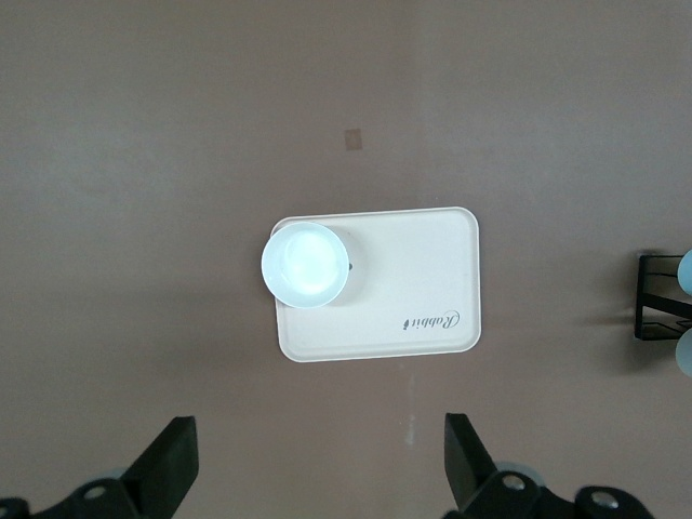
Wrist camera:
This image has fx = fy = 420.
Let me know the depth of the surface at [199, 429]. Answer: Roughly 0.654 meters from the viewpoint.
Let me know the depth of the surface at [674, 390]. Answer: Roughly 0.654 meters from the viewpoint.
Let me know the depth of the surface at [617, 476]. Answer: Roughly 0.670 meters from the viewpoint.
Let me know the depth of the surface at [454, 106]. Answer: Roughly 0.599 meters from the viewpoint.
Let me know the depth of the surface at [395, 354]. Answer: Roughly 0.640 meters from the viewpoint.
